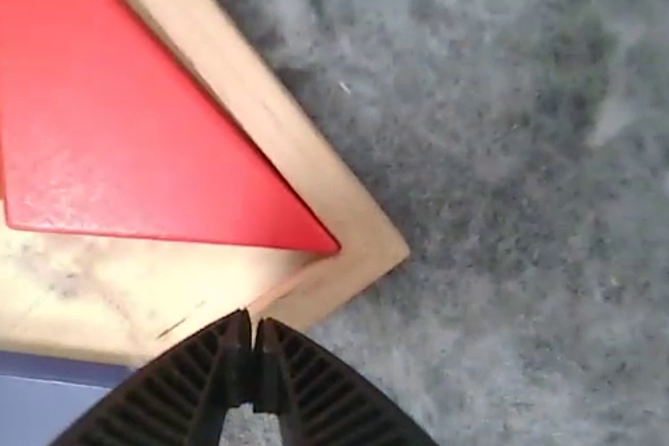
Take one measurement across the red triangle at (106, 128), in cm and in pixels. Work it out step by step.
True size ≈ 4.8 cm
Endpoints: (7, 220), (178, 64)
Size in the image = √((178 - 7)² + (220 - 64)²) = 231 px
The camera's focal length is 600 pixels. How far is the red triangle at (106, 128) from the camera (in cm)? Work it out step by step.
Depth = focal length × true size / size in the image = 600 × 4.8 / 231 = 12.5 cm
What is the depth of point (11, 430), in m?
0.14
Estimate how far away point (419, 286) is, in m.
0.13
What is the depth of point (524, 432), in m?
0.14
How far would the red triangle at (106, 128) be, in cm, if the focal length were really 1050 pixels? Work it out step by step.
Depth = focal length × true size / size in the image = 1050 × 4.8 / 231 = 21.8 cm
